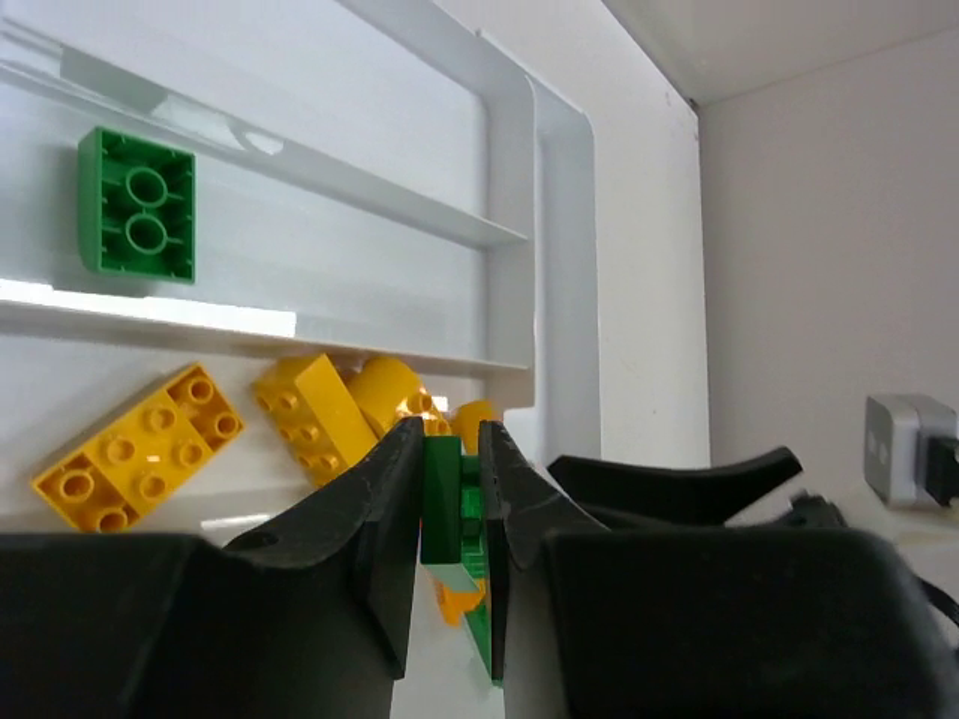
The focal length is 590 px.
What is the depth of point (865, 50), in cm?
66.7
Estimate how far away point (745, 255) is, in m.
0.758
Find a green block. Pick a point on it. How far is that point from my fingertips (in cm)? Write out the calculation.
Where the fingertips would meet: pixel (459, 431), depth: about 14.9 cm
Green block: pixel (138, 183), depth: about 19.8 cm
Forward = object depth - fingertip depth = 19.8 - 14.9 = 4.9 cm
Right of the fingertips: about -11.2 cm
Down from the fingertips: about -7.9 cm
Distance = sqrt(forward^2 + right^2 + down^2) = sqrt(4.9^2 + (-11.2)^2 + (-7.9)^2) = 14.6 cm
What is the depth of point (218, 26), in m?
0.242
